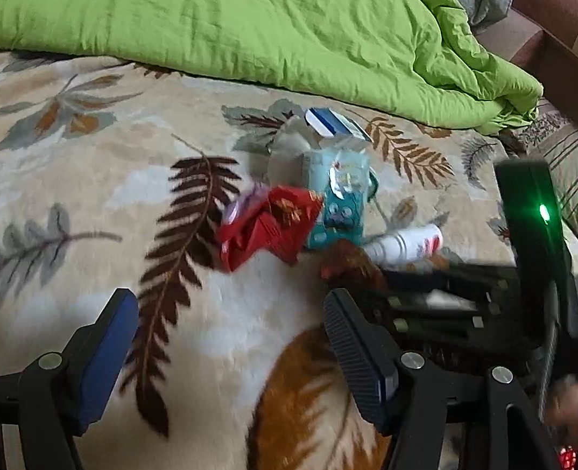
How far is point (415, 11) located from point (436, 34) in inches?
2.63

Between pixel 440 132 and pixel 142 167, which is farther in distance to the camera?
pixel 440 132

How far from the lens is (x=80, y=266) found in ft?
0.570

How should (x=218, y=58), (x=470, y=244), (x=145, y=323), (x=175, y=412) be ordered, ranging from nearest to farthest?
(x=175, y=412) → (x=145, y=323) → (x=470, y=244) → (x=218, y=58)

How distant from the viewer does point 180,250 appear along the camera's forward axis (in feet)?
0.708

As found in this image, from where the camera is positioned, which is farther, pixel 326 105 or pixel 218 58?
pixel 326 105

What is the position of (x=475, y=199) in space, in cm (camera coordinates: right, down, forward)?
(27.5, -4.5, 42.7)

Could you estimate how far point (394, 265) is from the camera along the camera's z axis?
0.267 meters

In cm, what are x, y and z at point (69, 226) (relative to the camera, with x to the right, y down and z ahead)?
(-14.3, -0.3, 18.3)

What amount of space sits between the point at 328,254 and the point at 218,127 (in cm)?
17.6

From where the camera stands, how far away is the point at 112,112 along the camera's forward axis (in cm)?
27.4

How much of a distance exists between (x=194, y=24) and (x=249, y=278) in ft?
1.090

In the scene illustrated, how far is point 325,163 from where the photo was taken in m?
0.245

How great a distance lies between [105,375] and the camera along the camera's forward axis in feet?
0.260

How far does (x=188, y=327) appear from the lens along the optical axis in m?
0.185

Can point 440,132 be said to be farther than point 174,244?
Yes

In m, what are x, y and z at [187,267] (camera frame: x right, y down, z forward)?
(-0.066, 0.022, 0.210)

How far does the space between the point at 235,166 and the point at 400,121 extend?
0.327 m

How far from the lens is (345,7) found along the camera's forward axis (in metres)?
0.465

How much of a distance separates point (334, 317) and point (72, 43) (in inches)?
16.54

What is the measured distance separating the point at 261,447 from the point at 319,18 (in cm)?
54.4

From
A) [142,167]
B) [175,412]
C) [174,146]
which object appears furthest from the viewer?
[174,146]

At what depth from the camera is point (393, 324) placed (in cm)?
16.1
